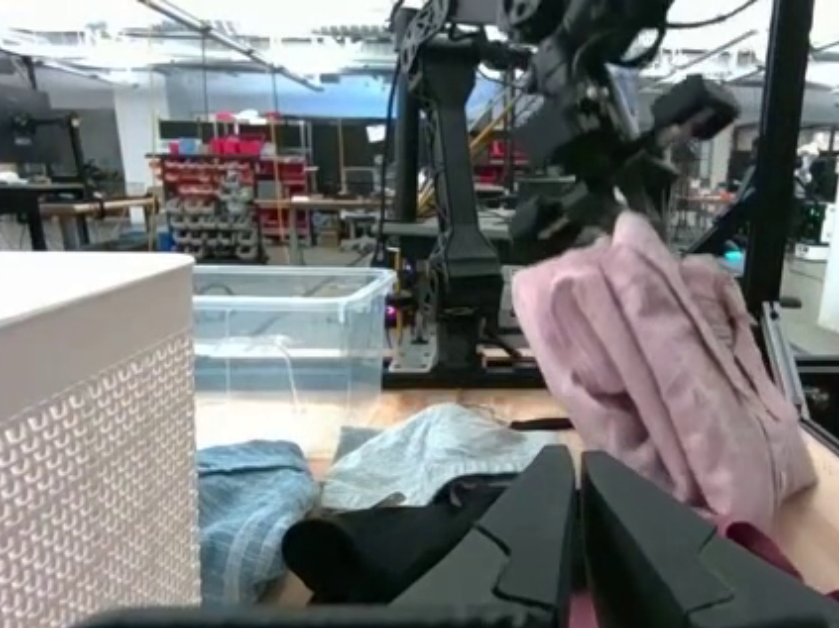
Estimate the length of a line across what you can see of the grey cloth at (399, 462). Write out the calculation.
Actual size ~ 15.6 cm
Edges: (324, 484), (513, 431)
Size in the image = sqrt((513 - 324)**2 + (484 - 431)**2) = 196 px
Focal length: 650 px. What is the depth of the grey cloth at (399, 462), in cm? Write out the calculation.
Depth = focal length * actual size / size in the image = 650 * 15.6 / 196 = 51.7 cm
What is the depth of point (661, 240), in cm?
45.3
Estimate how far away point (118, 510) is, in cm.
19.5
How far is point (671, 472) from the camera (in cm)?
45.3
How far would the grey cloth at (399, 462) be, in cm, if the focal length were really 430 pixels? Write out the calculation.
Depth = focal length * actual size / size in the image = 430 * 15.6 / 196 = 34.2 cm
